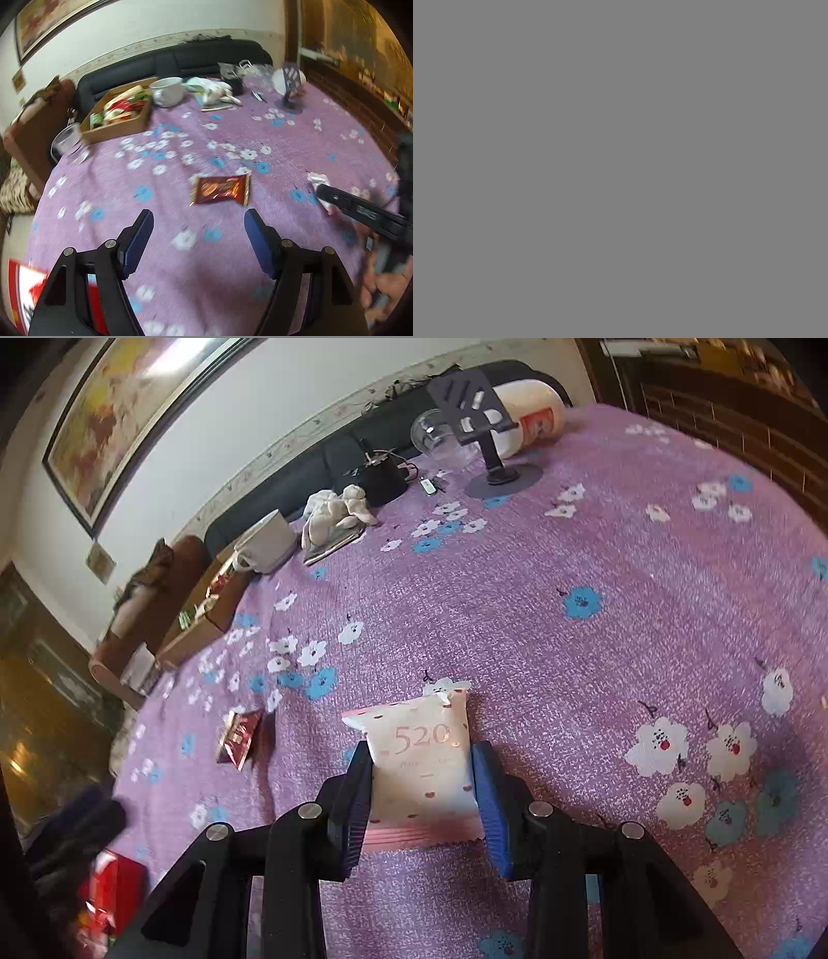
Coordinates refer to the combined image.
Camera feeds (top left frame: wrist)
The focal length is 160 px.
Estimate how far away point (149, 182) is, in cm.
23.1
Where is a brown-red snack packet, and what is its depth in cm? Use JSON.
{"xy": [221, 190], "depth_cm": 20.7}
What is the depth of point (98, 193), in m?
0.223
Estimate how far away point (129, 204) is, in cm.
21.0
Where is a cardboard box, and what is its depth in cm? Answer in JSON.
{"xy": [116, 129], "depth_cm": 31.4}
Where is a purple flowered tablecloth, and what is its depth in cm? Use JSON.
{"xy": [181, 258], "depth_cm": 15.7}
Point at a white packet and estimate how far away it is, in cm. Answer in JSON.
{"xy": [318, 178], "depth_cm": 19.0}
